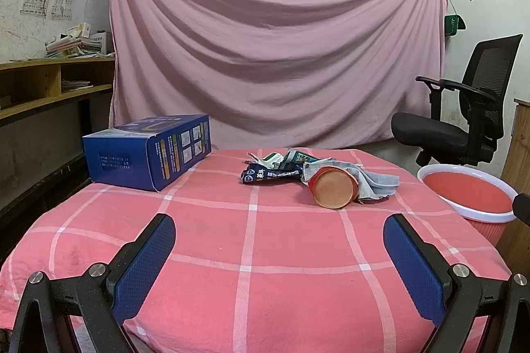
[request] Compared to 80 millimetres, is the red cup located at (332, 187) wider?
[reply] No
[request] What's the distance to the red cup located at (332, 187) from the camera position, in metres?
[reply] Relative to the camera, the red cup located at (332, 187) sits at a depth of 0.285 metres.
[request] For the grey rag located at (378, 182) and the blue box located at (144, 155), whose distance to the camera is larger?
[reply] Measured from the camera, the farther of the grey rag located at (378, 182) and the blue box located at (144, 155) is the grey rag.
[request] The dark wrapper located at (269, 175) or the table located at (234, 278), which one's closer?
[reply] Looking at the table located at (234, 278) and the dark wrapper located at (269, 175), what sits nearer the lens is the table.
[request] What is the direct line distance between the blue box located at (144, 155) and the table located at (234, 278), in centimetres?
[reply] The 3D distance between the blue box located at (144, 155) and the table located at (234, 278) comes to 18.9 centimetres.
